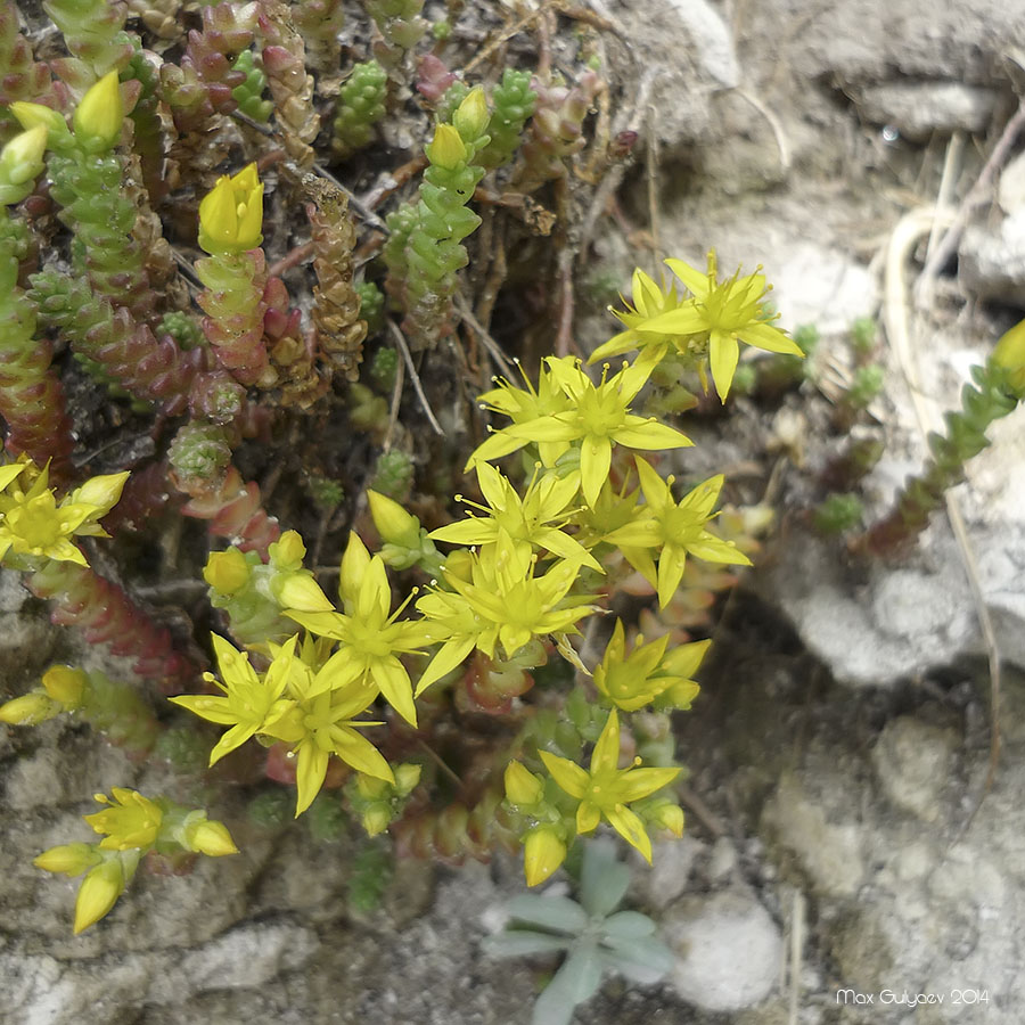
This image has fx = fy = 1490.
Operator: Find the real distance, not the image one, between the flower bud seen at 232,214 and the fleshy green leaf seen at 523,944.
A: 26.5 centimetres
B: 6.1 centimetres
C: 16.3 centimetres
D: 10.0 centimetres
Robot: B
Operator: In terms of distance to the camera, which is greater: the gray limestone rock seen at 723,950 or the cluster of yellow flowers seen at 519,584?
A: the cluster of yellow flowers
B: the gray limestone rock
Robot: B
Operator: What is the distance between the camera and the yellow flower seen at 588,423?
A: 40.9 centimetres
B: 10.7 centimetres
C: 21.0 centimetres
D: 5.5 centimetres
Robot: B
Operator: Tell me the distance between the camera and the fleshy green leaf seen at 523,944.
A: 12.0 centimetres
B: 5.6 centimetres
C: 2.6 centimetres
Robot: A
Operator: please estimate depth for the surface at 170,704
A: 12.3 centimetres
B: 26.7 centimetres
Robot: A
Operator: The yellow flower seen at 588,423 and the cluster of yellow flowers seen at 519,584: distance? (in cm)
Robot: 1.4 centimetres.
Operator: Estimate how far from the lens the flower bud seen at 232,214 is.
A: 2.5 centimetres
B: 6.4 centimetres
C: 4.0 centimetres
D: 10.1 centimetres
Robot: D
